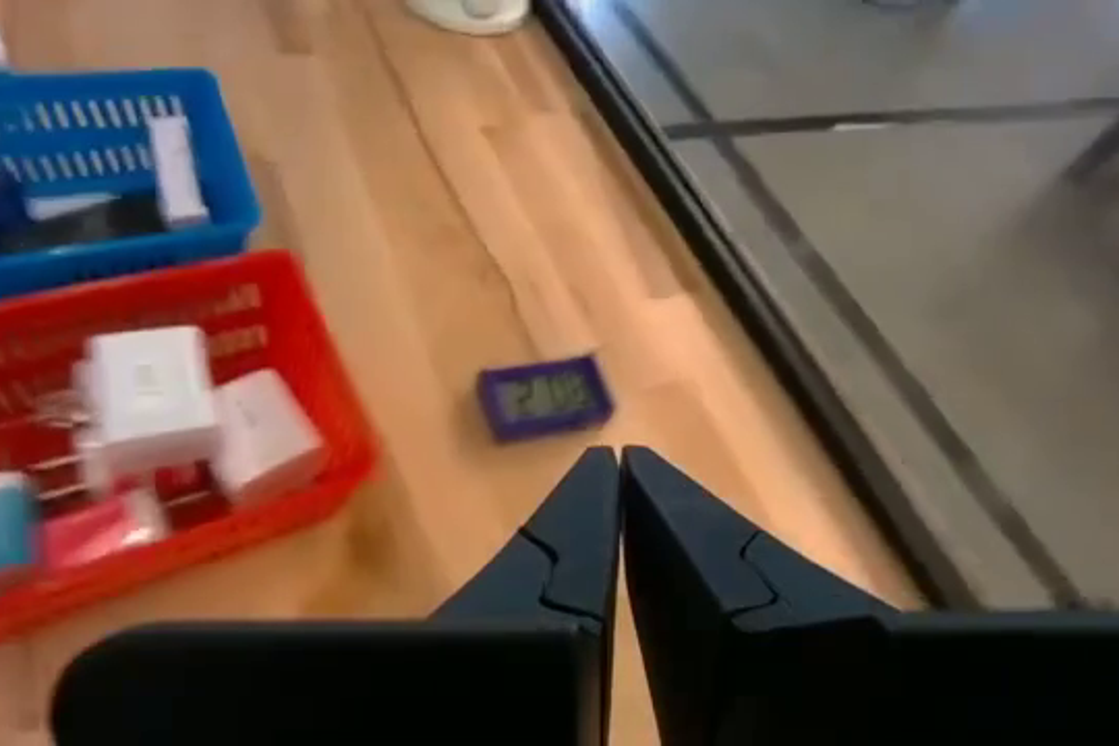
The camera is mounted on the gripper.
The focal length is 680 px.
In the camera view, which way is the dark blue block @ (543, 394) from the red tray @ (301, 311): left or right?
right

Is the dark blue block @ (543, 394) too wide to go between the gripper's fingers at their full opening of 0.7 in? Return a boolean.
true

